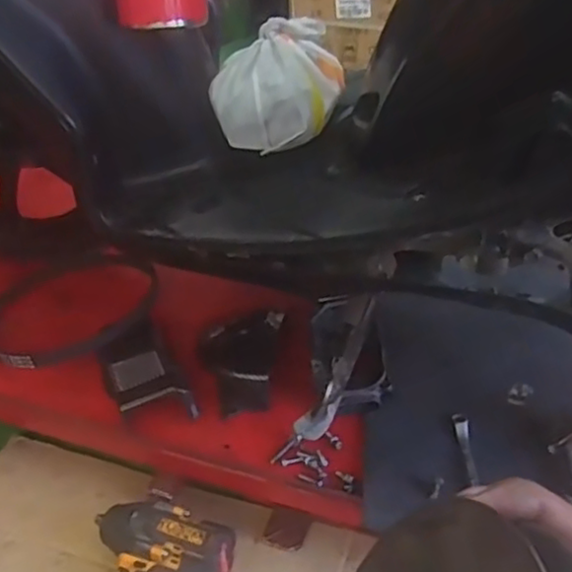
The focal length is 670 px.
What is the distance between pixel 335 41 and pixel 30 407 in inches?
66.21

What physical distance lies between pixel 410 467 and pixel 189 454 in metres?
0.261

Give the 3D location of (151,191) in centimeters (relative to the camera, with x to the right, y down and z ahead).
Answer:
(-15.8, -11.0, 77.9)

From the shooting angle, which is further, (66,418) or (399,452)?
(66,418)

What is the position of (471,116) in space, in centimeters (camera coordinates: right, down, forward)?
(16.2, -14.8, 59.2)

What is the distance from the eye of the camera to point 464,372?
2.991 feet

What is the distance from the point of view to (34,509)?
87.4 cm

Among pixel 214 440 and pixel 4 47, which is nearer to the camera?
pixel 4 47

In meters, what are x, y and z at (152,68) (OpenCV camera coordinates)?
(-0.154, -0.251, 0.770)

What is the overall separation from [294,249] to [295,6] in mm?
1725

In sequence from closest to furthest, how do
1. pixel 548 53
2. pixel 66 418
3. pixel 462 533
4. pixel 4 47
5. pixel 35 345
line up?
1. pixel 462 533
2. pixel 548 53
3. pixel 4 47
4. pixel 66 418
5. pixel 35 345

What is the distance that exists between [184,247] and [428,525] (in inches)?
20.64

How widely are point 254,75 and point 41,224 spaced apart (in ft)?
1.658

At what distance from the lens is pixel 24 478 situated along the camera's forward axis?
2.976 feet

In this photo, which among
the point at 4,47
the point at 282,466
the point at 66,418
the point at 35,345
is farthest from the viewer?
the point at 35,345

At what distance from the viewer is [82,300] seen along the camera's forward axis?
3.363 feet

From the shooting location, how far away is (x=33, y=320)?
998 mm

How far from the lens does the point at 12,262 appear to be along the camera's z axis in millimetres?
1063

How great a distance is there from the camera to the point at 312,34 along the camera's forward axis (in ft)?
2.618

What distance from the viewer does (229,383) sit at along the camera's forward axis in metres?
0.830

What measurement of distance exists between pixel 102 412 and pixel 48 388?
0.079 metres

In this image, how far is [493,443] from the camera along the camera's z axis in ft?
2.605

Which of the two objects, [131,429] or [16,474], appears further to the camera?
[16,474]
